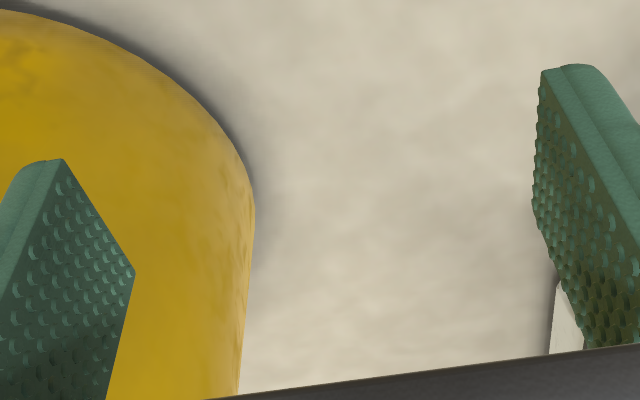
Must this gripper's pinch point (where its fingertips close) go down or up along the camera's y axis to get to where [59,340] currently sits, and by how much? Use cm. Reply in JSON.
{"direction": "down", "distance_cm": 2.9}

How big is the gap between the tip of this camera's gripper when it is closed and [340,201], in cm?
52.0

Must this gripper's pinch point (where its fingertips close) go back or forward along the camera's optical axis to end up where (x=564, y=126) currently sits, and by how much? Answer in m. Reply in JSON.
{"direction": "back", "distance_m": 0.027}

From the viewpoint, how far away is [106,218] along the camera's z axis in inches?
15.19

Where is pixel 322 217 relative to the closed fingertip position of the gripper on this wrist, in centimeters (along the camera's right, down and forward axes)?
(0.5, 2.3, 53.6)

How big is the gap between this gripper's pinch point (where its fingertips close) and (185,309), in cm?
29.9

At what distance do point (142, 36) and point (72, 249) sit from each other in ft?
1.411

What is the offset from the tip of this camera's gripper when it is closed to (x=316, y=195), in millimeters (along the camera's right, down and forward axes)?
(-2, -1, 513)

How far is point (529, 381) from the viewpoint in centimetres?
6.3

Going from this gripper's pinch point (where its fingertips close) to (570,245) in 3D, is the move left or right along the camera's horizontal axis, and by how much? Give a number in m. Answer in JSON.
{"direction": "right", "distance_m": 0.047}

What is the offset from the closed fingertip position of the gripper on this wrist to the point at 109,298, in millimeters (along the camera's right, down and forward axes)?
(-44, 25, 1)

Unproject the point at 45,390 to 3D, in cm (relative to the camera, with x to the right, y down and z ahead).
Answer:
(-4.8, 3.3, 10.5)

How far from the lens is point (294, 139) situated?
59.2 centimetres

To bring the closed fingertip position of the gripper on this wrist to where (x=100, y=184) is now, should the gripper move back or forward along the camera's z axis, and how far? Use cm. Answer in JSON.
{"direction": "forward", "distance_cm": 26.6}

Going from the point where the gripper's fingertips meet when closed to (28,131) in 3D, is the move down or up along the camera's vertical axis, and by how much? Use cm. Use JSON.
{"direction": "up", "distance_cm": 4.1}

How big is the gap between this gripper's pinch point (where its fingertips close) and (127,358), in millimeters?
257

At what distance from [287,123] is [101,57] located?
0.585ft

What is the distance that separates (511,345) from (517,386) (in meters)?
0.850

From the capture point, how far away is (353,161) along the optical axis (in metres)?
0.613

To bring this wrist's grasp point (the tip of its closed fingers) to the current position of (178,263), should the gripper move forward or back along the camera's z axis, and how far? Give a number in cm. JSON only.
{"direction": "forward", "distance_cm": 28.8}
